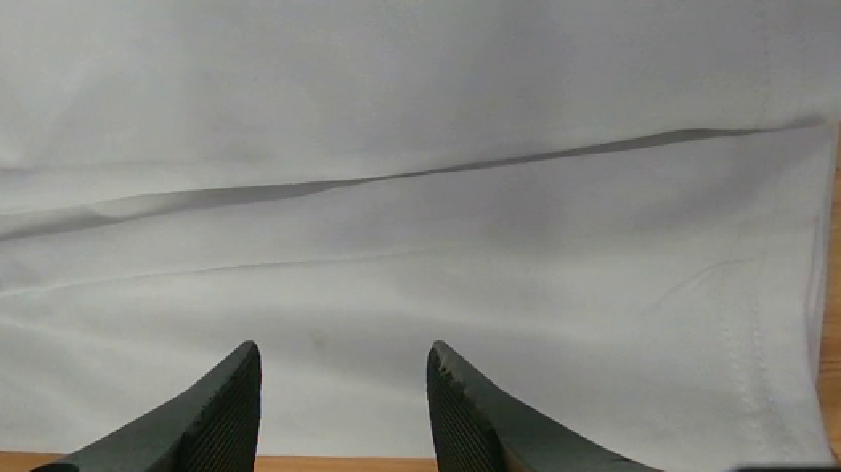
Query: How far are the tips of the gripper jaws from the white cloth at (344, 130)?
Result: 7.5 cm
